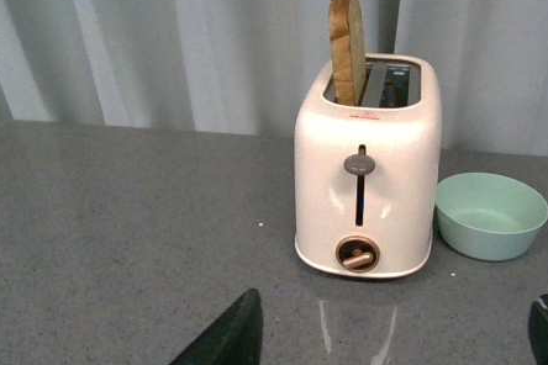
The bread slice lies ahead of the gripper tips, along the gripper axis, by 34.6 cm.
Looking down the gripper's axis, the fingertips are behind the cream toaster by 25.5 cm.
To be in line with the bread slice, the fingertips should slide 0.9 cm to the left.
